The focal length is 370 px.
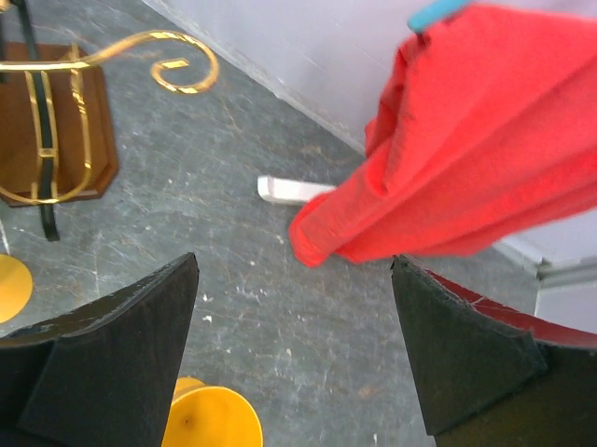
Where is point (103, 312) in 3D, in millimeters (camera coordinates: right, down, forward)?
(-47, 21, 88)

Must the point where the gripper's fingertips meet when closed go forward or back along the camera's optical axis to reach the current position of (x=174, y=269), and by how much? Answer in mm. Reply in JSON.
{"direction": "back", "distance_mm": 25}

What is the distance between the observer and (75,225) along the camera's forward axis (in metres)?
0.418

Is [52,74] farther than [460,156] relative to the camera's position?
Yes

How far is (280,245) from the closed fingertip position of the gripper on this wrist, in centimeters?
35.7

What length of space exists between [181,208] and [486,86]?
37.1cm

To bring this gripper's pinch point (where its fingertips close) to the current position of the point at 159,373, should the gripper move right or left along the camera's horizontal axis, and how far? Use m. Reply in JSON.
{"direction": "left", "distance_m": 0.039}

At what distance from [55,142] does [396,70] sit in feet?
1.246

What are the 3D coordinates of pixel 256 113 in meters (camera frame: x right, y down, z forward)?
(-0.063, -0.171, 0.557)

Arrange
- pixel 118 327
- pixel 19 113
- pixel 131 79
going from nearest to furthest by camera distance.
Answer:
pixel 118 327
pixel 19 113
pixel 131 79

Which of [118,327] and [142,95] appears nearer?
[118,327]

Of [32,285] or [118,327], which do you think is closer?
[118,327]

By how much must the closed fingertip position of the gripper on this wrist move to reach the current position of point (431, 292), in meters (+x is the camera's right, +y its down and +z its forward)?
(0.041, 0.003, -0.043)

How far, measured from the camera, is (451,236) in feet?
1.345

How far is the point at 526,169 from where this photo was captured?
1.003ft

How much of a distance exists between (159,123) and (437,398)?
1.611 ft

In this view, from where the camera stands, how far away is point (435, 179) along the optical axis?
1.093 ft

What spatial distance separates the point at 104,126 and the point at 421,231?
41.0 cm

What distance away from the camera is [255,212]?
0.506 m

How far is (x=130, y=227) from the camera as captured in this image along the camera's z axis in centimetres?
44.1

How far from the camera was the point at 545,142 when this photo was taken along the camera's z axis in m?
0.279

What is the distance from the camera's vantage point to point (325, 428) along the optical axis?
0.452 meters

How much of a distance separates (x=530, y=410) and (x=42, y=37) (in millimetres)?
620

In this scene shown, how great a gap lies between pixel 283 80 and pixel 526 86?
15.67 inches

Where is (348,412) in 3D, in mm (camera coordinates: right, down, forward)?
(65, 243, 469)

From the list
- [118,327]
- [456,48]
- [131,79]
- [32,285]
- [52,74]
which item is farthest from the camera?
[131,79]

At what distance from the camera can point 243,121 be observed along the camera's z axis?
545mm
